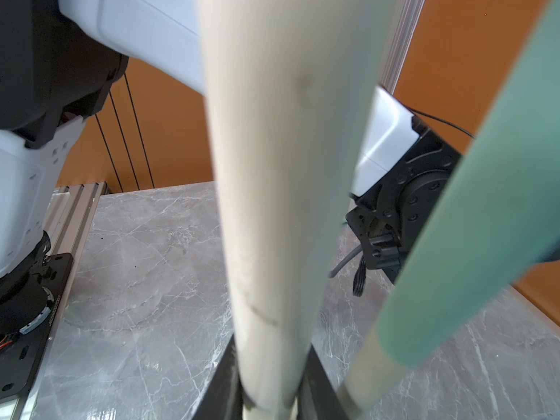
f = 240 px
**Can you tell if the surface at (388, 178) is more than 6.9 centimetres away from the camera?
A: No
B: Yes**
B

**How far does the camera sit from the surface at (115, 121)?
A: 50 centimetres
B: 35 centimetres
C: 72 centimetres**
A

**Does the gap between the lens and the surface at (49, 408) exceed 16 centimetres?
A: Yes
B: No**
A

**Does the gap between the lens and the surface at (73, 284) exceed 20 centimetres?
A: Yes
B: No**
A

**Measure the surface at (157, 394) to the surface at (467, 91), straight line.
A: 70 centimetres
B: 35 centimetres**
A

